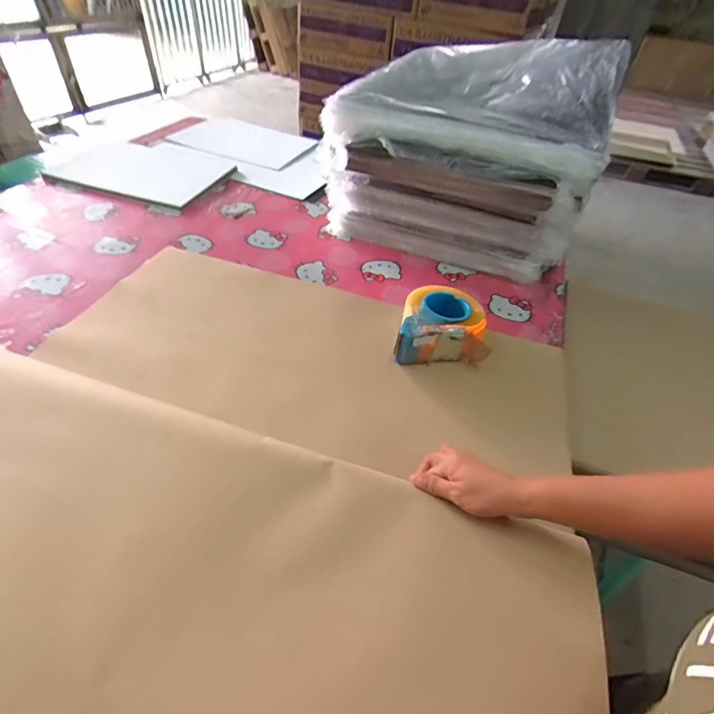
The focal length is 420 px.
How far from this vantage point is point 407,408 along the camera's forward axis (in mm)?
664

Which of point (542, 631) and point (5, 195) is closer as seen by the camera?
point (542, 631)

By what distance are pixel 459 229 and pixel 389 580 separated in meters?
0.642

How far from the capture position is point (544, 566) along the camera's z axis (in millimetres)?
414

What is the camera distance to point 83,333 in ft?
2.096

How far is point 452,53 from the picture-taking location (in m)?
0.909

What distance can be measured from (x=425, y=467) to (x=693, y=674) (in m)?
0.293

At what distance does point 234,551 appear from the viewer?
0.412m

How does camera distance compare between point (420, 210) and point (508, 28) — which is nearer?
point (420, 210)

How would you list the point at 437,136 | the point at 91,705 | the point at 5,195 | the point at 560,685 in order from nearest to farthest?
the point at 91,705 < the point at 560,685 < the point at 437,136 < the point at 5,195

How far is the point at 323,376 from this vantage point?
687mm

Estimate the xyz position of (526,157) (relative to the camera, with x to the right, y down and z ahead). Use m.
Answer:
(0.289, -0.341, 0.717)

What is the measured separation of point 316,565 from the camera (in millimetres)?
418

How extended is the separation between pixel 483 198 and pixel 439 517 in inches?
22.62

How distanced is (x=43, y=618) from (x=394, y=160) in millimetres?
779

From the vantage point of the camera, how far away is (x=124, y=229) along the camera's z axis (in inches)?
34.29

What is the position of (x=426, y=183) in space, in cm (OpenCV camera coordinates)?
(12.9, -32.1, 78.0)

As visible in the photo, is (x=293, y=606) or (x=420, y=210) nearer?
(x=293, y=606)

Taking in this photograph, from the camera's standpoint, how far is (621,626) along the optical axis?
1131 millimetres

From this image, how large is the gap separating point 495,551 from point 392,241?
644 mm

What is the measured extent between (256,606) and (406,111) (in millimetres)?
811

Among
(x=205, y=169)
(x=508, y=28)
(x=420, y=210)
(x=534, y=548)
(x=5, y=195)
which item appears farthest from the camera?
(x=508, y=28)

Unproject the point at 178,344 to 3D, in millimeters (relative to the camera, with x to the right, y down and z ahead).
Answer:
(-288, -21, 681)
